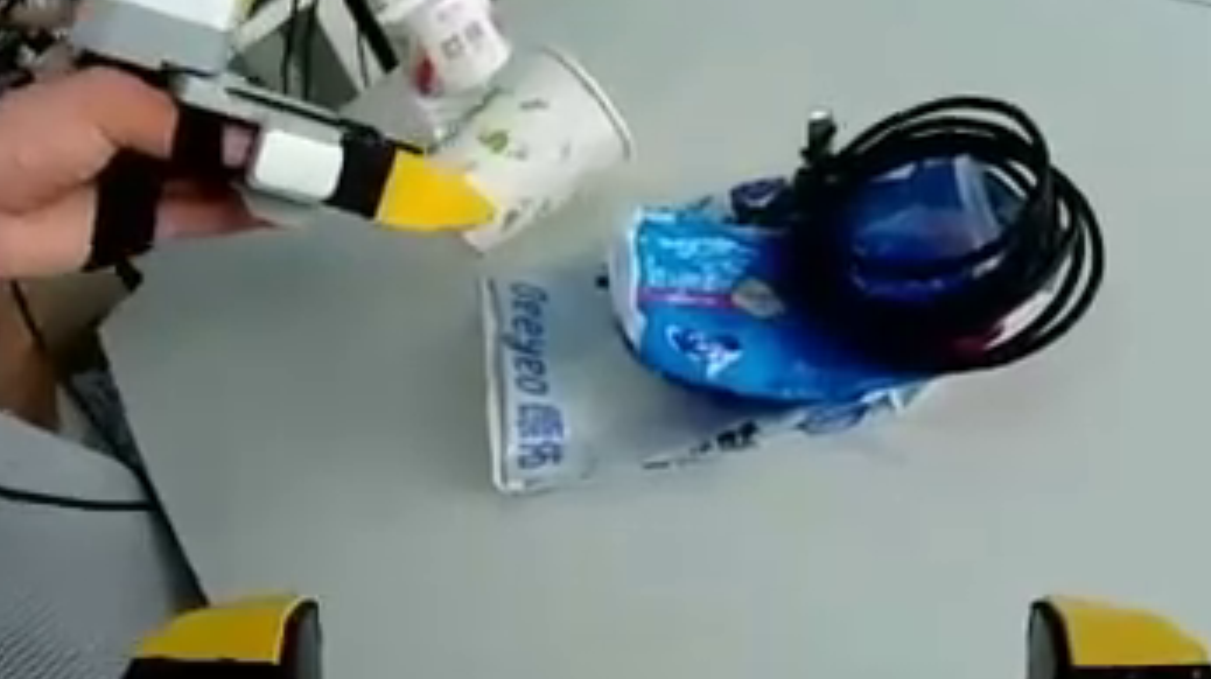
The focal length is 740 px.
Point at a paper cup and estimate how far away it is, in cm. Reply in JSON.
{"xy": [544, 127], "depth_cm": 29.0}
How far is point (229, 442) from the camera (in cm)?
31.3
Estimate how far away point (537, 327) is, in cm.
27.9
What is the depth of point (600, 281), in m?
0.299
